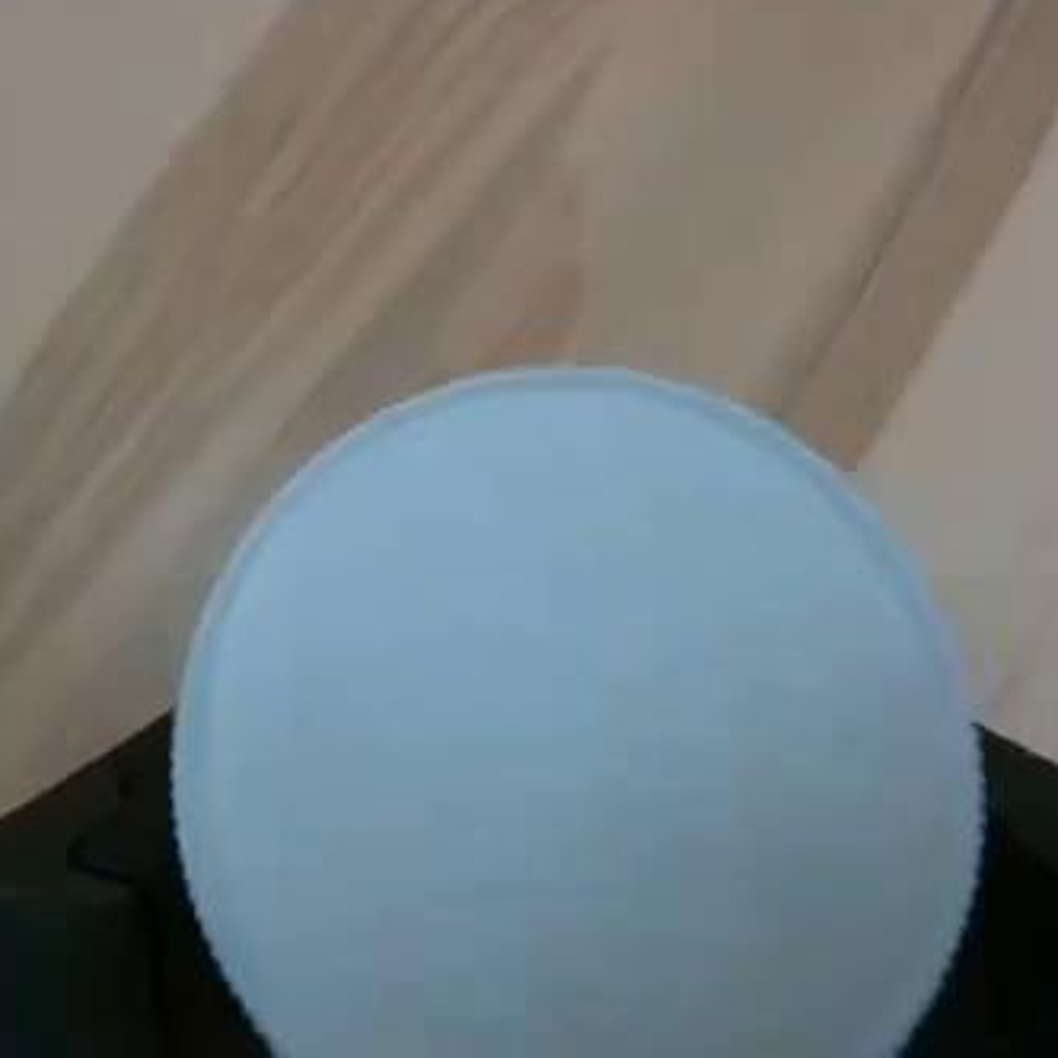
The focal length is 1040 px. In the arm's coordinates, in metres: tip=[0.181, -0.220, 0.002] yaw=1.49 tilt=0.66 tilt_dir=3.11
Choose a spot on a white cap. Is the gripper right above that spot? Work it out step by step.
White cap: at (584, 782)
Where the gripper would land: (529, 673)
Offset right in the picture ≈ 0.001 m
Offset up in the picture ≈ -0.013 m
Picture right, in the arm's axes = (cos(yaw), sin(yaw)) = (cos(1.49), sin(1.49)) = (0.081, 0.997)
Picture up, in the arm's axes = (-sin(yaw), cos(yaw)) = (-0.997, 0.081)
Move = offset right × picture right + offset up × picture up = 0.001 × (0.081, 0.997) + (-0.013) × (-0.997, 0.081) = (0.013, 0.000) m
Goal = tip + move = (0.181, -0.220) + (0.013, 0.000) = (0.194, -0.220) m
Length of the move = √(0.013² + 0.000²) = 0.013 m
Lined up (within 0.02 m)? 0.013 < 0.02, so yes
